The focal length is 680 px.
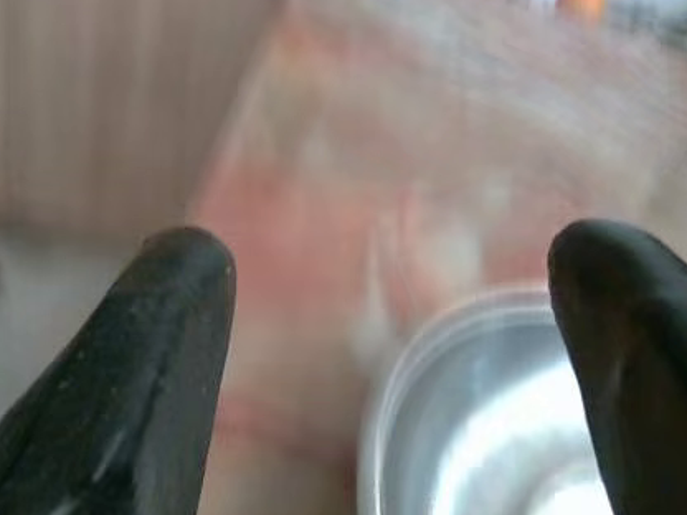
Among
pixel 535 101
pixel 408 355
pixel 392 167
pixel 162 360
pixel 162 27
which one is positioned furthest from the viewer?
pixel 162 27

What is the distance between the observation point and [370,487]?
154 millimetres

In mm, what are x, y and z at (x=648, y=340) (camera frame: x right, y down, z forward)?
(34, 9, 73)

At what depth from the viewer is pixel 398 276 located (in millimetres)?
269

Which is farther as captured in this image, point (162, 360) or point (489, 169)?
point (489, 169)

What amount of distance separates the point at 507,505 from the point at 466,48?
1.398 feet

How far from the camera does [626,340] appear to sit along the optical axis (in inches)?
3.09

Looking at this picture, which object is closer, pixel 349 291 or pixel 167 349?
pixel 167 349

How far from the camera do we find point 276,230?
0.889 ft

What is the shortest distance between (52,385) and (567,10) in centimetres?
82.6

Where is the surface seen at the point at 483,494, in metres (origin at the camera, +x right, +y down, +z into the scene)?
(0.039, 0.065, 0.186)

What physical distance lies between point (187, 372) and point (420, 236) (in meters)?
0.230

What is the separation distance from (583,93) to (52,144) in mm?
840

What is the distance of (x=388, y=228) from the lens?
29.5cm

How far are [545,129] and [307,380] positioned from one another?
11.97 inches

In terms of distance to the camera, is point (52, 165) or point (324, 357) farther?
point (52, 165)

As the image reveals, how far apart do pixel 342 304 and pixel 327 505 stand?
83 mm

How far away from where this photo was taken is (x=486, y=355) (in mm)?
203

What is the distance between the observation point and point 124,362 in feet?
0.215

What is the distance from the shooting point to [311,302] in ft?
0.793

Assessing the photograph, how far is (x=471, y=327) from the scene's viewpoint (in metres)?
0.202

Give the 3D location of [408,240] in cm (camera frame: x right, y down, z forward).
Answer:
(2.9, -0.8, 29.1)

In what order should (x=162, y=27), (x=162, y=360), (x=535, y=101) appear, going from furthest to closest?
1. (x=162, y=27)
2. (x=535, y=101)
3. (x=162, y=360)
